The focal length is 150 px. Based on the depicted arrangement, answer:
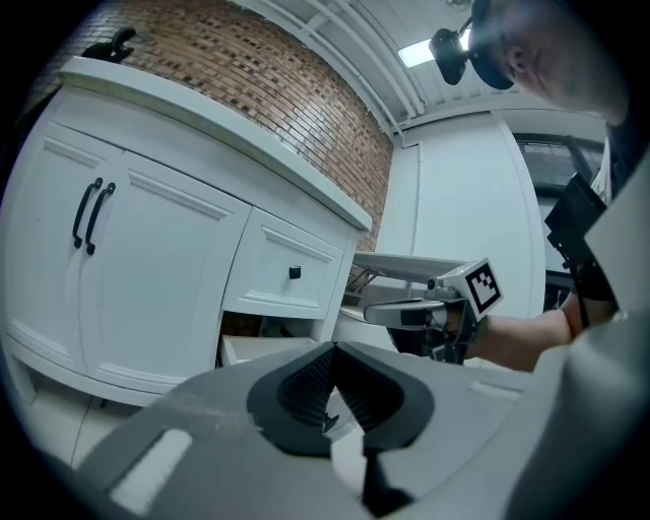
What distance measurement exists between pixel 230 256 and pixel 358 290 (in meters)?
0.97

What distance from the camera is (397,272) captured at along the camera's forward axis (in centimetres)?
83.8

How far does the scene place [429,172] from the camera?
113.6 cm

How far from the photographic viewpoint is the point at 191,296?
0.752 feet

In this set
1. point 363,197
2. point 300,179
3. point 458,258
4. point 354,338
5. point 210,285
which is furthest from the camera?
point 363,197

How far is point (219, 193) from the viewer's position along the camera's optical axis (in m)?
0.24

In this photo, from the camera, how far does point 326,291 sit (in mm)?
439

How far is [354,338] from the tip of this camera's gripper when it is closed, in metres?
0.69

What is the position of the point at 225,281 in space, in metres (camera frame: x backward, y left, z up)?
(-0.270, 0.199, -0.040)

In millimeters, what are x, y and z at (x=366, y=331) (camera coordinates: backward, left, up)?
(-682, -186, -335)

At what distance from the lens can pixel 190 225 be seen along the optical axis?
218 millimetres

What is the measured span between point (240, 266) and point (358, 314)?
0.62 metres

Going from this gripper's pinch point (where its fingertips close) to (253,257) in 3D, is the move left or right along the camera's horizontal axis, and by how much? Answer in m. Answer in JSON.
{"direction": "left", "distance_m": 0.161}

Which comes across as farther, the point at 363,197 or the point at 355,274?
the point at 363,197

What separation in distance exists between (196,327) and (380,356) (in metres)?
0.34

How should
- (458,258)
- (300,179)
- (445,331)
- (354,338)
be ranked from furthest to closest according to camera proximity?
(458,258) → (354,338) → (300,179) → (445,331)

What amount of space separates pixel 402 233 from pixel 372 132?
1.04m

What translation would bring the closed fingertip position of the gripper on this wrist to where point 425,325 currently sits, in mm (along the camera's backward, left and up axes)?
(-61, -119, -30)

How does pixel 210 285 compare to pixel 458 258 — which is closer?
pixel 210 285

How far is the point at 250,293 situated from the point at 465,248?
1267mm

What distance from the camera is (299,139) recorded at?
0.77 m

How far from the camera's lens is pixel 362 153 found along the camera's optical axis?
1125 millimetres

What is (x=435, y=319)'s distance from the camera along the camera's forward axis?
16.7cm

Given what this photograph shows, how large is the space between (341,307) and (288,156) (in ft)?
2.44

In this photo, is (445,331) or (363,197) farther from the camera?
(363,197)

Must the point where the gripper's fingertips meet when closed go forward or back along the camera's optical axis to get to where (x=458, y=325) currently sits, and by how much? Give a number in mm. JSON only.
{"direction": "forward", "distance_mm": 49}

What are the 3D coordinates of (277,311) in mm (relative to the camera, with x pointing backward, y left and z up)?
(-351, 119, -120)
